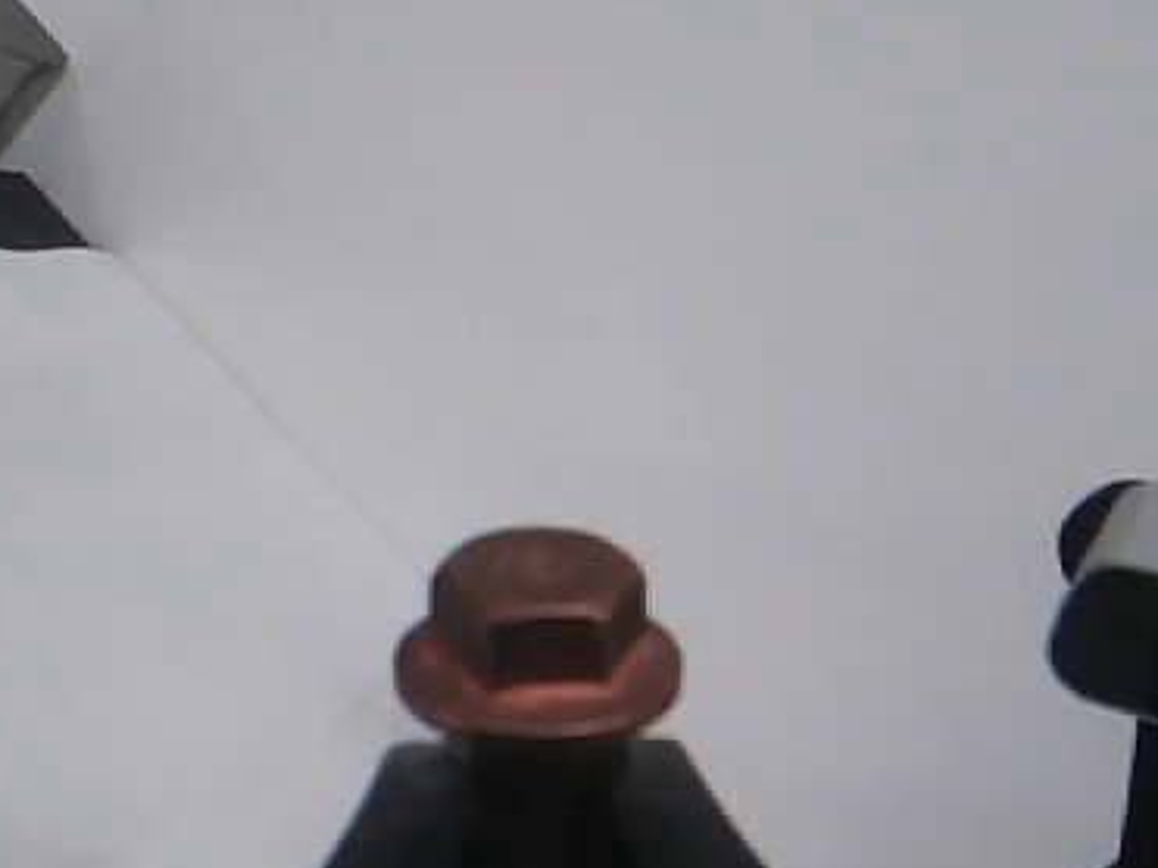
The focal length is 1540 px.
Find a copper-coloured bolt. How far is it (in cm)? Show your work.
Position in the image: (535, 644)
Edges: (410, 633), (669, 633)
Size in the image = 669 - 410 = 259 px
Real size ≈ 1.8 cm
Distance = focal length × real size / size in the image = 1540 × 1.8 / 259 = 10.7 cm
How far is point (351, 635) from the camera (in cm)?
70.6
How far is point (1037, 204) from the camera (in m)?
0.641
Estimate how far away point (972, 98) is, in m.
0.645
